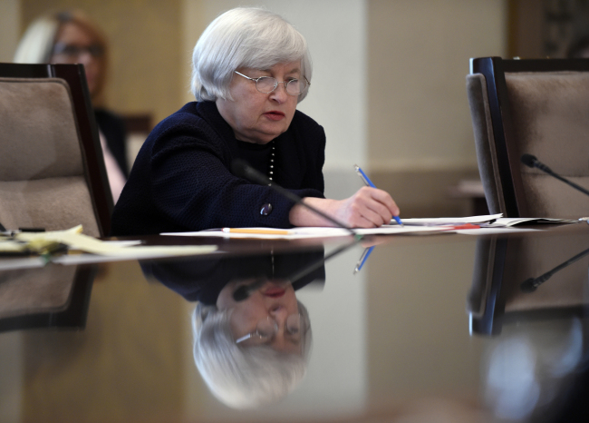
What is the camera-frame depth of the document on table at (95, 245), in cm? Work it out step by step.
Edges: (0, 242), (216, 246)
True size parallel to the image plane ~ 34.6 cm
Size in pixels = sqrt((216 - 0)**2 + (246 - 242)**2) = 216 px
Focal length ~ 2770 px
Distance from the camera = focal length * true size / size in pixels = 2770 * 34.6 / 216 = 443.7 cm
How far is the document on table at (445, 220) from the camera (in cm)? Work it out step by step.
Edges: (401, 222), (502, 217)
True size parallel to the image plane ~ 17.1 cm
Size in pixels = sqrt((502 - 401)**2 + (222 - 217)**2) = 101 px
Distance from the camera = focal length * true size / size in pixels = 2770 * 17.1 / 101 = 469.0 cm
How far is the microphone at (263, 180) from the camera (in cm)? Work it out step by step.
Edges: (232, 162), (357, 240)
True size parallel to the image plane ~ 24.1 cm
Size in pixels = sqrt((357 - 232)**2 + (240 - 162)**2) = 147 px
Distance from the camera = focal length * true size / size in pixels = 2770 * 24.1 / 147 = 454.1 cm
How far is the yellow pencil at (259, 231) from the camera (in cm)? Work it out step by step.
Edges: (222, 230), (289, 231)
True size parallel to the image plane ~ 11.0 cm
Size in pixels = sqrt((289 - 222)**2 + (231 - 230)**2) = 67 px
Distance from the camera = focal length * true size / size in pixels = 2770 * 11.0 / 67 = 454.8 cm
